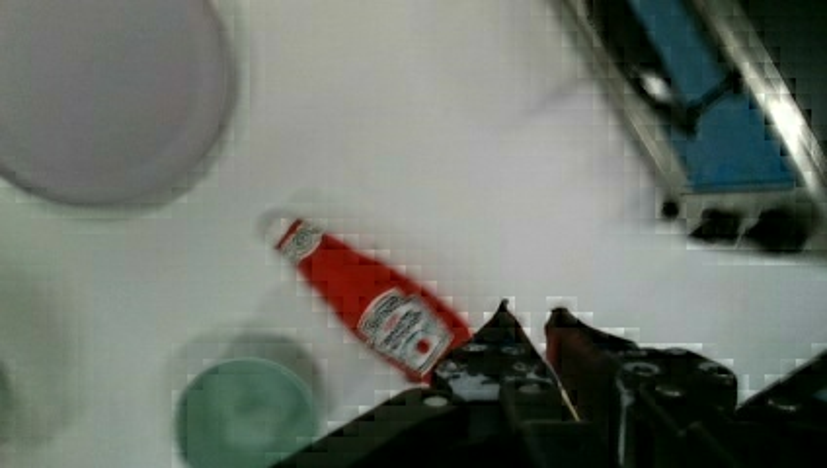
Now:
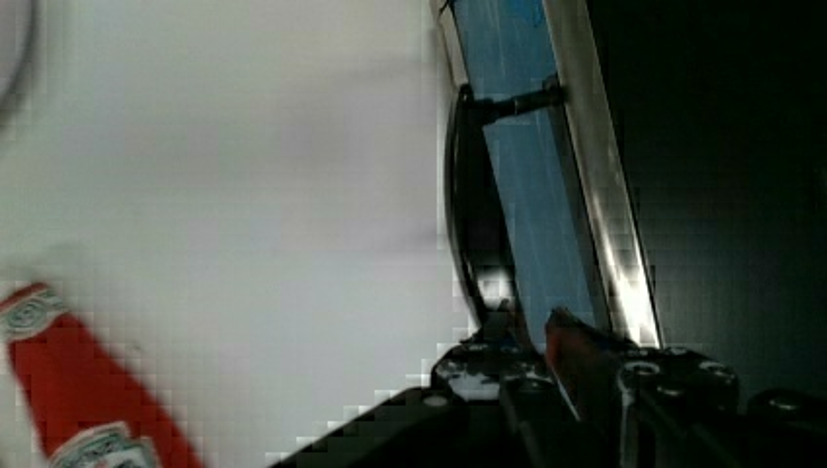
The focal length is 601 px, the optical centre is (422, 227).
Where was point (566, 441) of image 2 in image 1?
on the gripper
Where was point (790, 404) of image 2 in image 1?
on the gripper
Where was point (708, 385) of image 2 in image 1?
on the gripper
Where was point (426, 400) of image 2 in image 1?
on the gripper
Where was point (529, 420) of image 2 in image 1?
on the gripper
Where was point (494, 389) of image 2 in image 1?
on the gripper
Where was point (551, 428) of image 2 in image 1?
on the gripper
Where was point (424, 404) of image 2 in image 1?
on the gripper
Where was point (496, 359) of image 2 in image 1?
on the gripper
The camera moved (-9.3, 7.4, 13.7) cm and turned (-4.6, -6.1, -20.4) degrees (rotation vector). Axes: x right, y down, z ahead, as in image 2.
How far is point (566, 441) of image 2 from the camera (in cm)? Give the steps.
Match in image 1: it moves with the camera, so can't triangulate
Depth: about 8.7 cm
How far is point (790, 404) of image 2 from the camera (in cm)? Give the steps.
Match in image 1: it moves with the camera, so can't triangulate
Depth: about 11.0 cm
